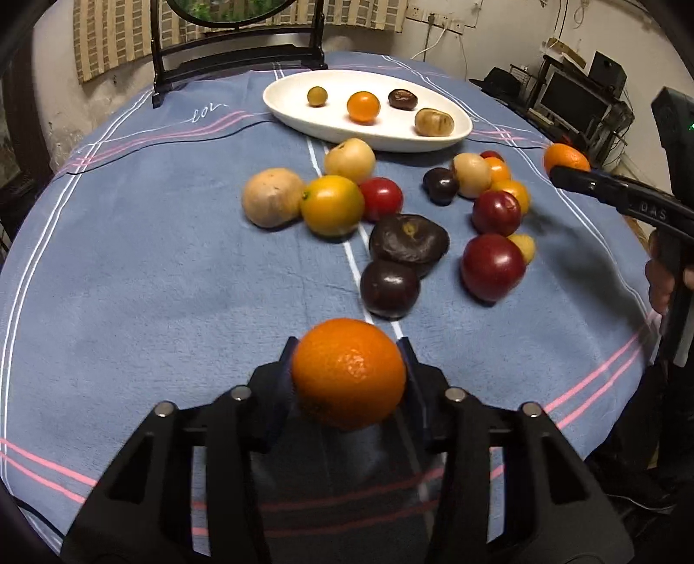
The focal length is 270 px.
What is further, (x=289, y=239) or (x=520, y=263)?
(x=289, y=239)

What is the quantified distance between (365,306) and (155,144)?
0.295 m

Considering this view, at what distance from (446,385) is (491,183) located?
0.611ft

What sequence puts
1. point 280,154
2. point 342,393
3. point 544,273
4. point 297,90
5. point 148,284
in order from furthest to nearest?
point 297,90 > point 280,154 > point 544,273 > point 148,284 > point 342,393

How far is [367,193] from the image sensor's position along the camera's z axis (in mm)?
167

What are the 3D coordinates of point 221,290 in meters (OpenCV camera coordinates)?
(-0.070, 0.009, 0.138)

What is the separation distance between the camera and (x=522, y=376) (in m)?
0.119

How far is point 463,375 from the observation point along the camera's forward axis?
121mm

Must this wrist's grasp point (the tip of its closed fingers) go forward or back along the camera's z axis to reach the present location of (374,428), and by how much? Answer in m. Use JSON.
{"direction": "back", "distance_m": 0.029}

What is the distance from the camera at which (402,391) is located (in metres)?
0.093

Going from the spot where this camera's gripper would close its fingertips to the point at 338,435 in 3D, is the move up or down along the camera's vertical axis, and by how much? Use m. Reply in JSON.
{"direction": "down", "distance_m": 0.033}

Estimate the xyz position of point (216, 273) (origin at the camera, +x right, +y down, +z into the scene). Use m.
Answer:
(-0.076, -0.001, 0.144)

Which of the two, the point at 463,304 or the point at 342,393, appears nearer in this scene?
the point at 342,393

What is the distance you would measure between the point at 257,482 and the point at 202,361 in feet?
0.209

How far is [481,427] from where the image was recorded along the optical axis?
5.9 cm

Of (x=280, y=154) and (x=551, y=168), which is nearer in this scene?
(x=551, y=168)

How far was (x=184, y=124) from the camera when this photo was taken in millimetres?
255

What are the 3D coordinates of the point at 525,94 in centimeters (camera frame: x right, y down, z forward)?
(109.4, -110.4, 106.4)

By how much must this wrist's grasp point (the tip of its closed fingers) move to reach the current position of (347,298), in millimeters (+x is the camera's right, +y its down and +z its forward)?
(1, -22, 15)

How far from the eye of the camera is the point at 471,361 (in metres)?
0.126

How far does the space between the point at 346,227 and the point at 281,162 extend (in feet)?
0.343

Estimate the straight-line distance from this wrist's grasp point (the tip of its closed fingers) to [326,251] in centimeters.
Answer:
6.0

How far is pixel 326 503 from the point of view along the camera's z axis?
0.078 meters

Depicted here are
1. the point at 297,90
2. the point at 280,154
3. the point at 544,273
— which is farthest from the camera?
the point at 297,90

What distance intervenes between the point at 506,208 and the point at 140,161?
1.139 feet

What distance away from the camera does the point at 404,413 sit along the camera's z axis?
0.345 feet

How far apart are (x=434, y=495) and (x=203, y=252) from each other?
0.593ft
